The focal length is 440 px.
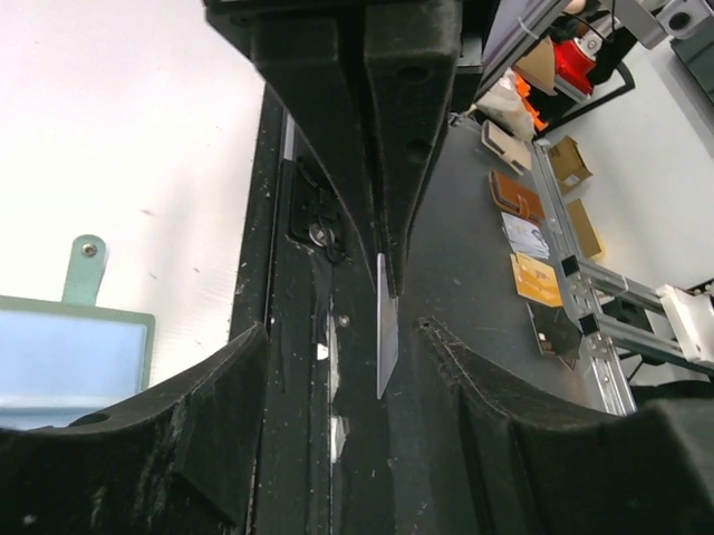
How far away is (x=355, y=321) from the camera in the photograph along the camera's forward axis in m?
0.446

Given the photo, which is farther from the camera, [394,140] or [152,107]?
[152,107]

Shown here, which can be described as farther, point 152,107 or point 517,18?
point 517,18

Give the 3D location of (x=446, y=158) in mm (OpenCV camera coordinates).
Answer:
(140, -183, 702)

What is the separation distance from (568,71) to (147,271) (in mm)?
1295

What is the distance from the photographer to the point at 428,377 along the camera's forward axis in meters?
0.111

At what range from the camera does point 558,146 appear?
8.731 feet

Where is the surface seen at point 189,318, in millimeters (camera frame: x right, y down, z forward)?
(-140, 37, 357)

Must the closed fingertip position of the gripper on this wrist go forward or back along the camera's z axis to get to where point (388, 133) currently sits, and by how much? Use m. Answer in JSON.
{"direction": "back", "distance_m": 0.022}

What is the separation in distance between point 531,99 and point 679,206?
62.68 inches

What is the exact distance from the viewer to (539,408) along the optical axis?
7.1 cm

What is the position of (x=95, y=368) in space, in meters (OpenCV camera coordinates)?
(-0.183, 0.066, 0.299)

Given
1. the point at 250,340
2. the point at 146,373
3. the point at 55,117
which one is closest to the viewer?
the point at 250,340

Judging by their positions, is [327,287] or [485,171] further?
[485,171]

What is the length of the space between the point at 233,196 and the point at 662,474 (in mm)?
444

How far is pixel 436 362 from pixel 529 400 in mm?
28

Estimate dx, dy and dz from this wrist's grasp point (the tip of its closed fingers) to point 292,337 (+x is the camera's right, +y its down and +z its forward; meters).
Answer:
(-0.056, 0.041, 0.254)

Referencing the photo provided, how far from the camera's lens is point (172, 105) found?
45.4 cm

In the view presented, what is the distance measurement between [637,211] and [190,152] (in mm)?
2475

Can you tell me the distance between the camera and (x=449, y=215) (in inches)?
24.89

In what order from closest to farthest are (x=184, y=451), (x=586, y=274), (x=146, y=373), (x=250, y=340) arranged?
(x=184, y=451) < (x=250, y=340) < (x=146, y=373) < (x=586, y=274)

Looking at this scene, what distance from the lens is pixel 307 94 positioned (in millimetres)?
112

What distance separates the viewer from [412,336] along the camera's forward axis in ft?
1.578

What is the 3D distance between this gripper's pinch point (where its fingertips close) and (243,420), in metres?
0.048

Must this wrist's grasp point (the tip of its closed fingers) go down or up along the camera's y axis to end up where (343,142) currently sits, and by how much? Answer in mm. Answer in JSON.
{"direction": "up", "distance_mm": 58}

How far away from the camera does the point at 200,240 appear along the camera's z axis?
396 millimetres

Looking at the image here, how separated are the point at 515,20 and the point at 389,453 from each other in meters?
0.638
